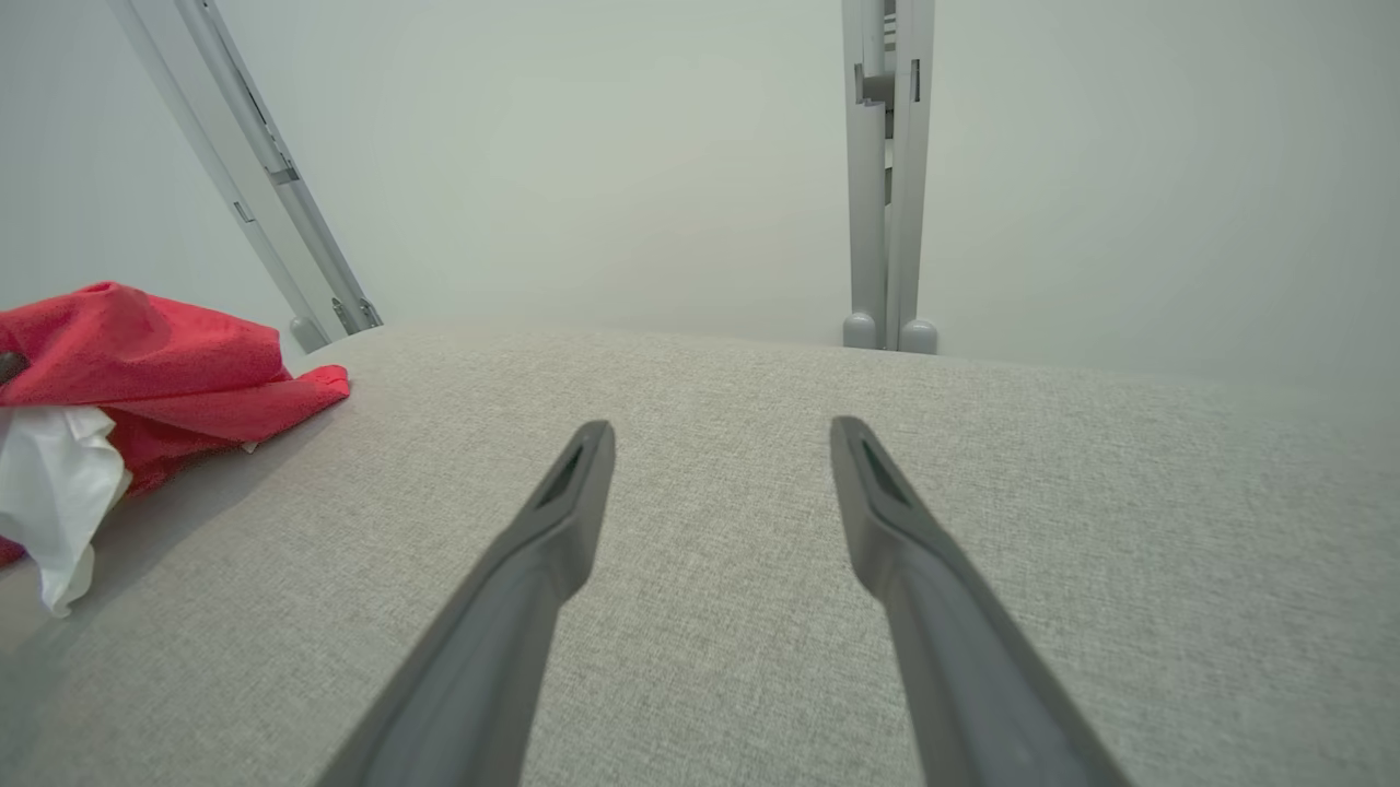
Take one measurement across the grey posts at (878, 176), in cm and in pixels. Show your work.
Actual size ≈ 7.7 cm
Opposite edges: (848, 177), (927, 176)
Apparent size = √((927 - 848)² + (177 - 176)²) = 79 px
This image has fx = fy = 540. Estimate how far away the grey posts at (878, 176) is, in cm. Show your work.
Depth = focal length × actual size / apparent size = 540 × 7.7 / 79 = 52.6 cm
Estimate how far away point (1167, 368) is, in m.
0.515
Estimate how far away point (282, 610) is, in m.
0.238
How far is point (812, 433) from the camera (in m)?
0.274
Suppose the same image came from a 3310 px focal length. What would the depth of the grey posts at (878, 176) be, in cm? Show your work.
Depth = focal length × actual size / apparent size = 3310 × 7.7 / 79 = 322.6 cm
